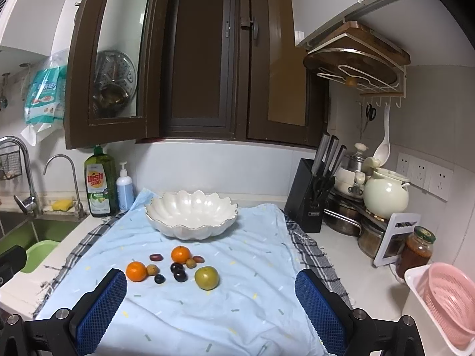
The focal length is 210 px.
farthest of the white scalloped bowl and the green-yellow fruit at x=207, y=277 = the white scalloped bowl
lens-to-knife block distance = 24.8 inches
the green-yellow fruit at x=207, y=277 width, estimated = 1.8 inches
